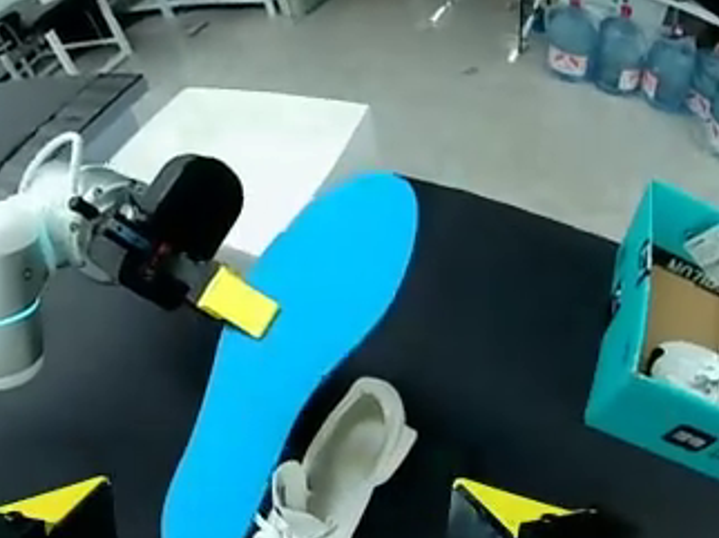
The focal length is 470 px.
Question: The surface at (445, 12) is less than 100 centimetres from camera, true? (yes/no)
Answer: no

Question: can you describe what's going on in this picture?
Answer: a robot arm with a yellow-tipped gripper is at a bright blue insole, with a light-colored shoe lying nearby. an open teal box with a white item inside is off to the right. in the background there's a white block-like surface and some big blue water jugs on a grey floor.

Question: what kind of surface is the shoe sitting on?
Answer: it's sitting on a dark, black tabletop.

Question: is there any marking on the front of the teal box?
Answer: yes, there's a small dark logo patch with a light symbol on it.

